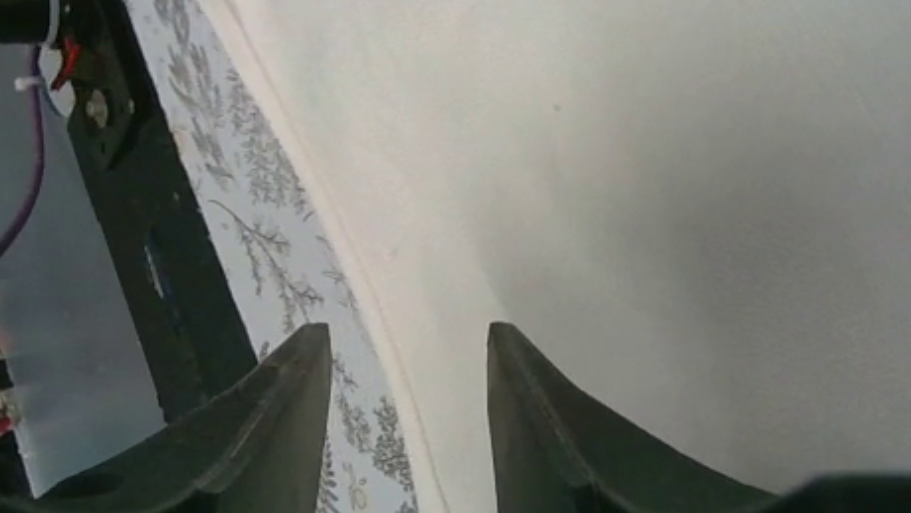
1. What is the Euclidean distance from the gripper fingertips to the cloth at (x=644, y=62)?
77mm.
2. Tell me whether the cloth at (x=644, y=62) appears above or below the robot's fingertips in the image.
Above.
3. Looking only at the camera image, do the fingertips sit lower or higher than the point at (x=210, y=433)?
Higher.
